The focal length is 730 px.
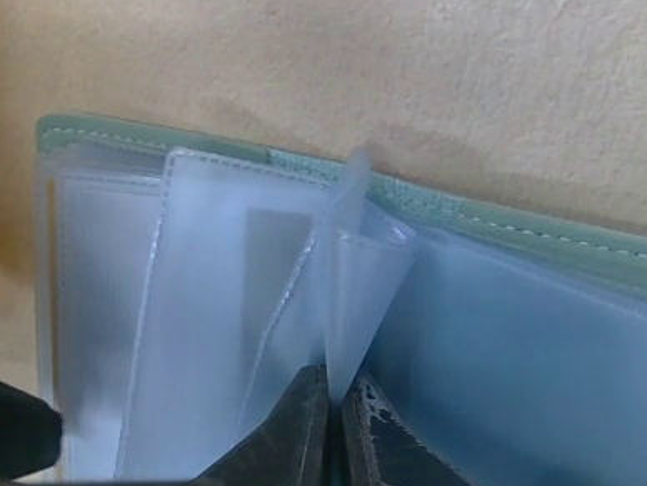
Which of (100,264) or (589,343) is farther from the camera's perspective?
(100,264)

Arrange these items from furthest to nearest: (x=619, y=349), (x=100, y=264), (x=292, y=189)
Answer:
(x=100, y=264)
(x=292, y=189)
(x=619, y=349)

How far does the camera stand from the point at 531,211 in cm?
12.9

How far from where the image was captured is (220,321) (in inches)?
5.97

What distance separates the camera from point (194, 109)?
0.155 m

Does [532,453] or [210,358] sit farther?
[210,358]

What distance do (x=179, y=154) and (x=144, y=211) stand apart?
0.016 meters

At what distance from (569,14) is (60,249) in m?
0.124

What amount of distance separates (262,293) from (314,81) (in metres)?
0.043

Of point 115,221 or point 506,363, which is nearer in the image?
point 506,363

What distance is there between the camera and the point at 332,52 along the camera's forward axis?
0.454 feet

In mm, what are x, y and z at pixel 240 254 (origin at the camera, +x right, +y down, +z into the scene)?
(-17, 2, 147)

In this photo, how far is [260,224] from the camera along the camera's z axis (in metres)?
0.144

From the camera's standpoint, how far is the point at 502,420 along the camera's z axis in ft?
0.435

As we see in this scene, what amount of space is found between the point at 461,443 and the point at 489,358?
0.73 inches

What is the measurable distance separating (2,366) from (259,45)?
0.402 ft

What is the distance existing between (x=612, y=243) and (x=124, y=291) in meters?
0.104

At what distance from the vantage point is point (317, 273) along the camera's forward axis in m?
0.141

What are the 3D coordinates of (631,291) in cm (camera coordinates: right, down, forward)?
(5.3, 0.8, 12.3)

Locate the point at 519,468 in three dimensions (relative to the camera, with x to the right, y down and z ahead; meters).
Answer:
(0.036, 0.042, 0.132)

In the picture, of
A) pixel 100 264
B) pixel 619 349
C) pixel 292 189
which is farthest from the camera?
pixel 100 264

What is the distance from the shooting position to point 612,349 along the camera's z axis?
0.122 m

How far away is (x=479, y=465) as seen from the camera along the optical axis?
13.6cm
